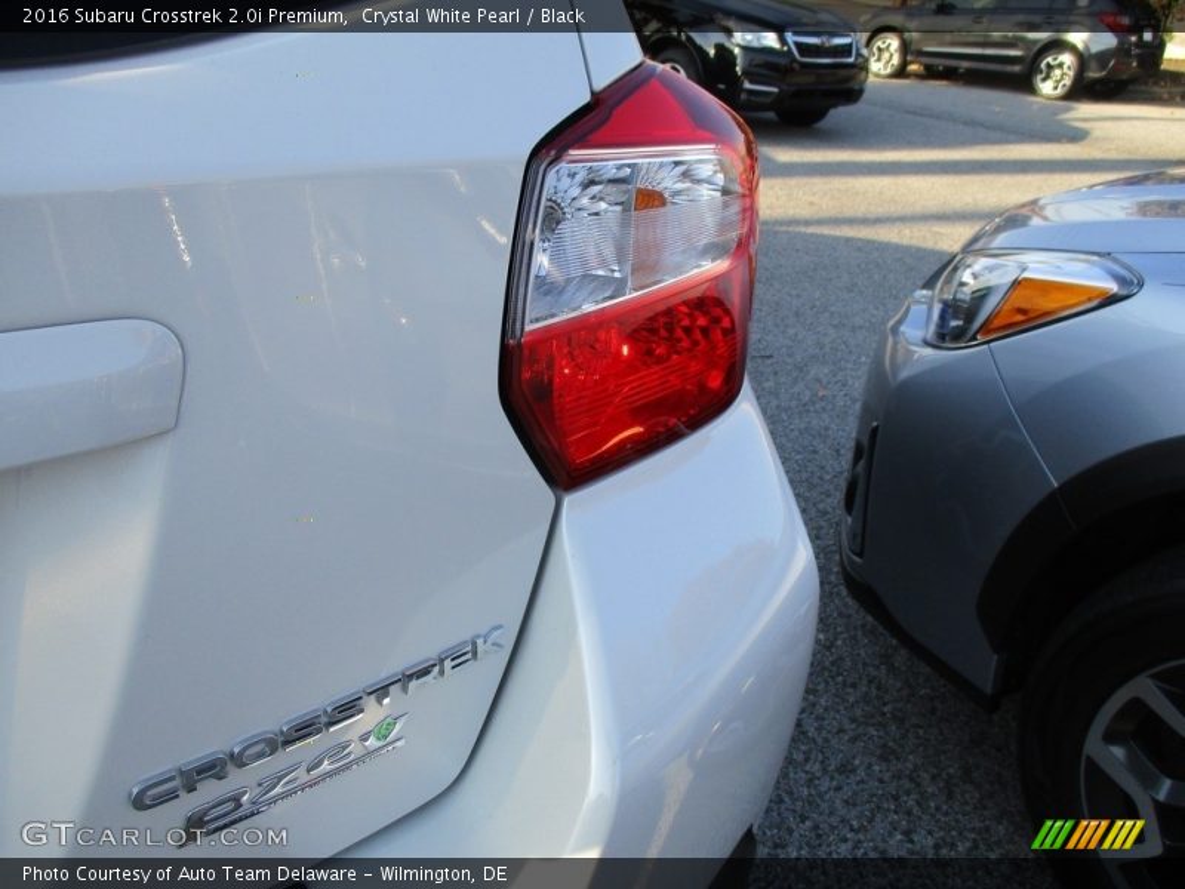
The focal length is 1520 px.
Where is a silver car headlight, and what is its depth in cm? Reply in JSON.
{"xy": [1019, 292], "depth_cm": 222.2}
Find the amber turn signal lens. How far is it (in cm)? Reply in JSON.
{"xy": [1040, 304], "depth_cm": 218.2}
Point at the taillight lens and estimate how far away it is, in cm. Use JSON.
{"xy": [633, 277], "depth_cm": 144.7}
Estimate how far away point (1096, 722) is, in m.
2.02
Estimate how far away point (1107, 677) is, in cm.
199.1
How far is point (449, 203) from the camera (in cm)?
131.9
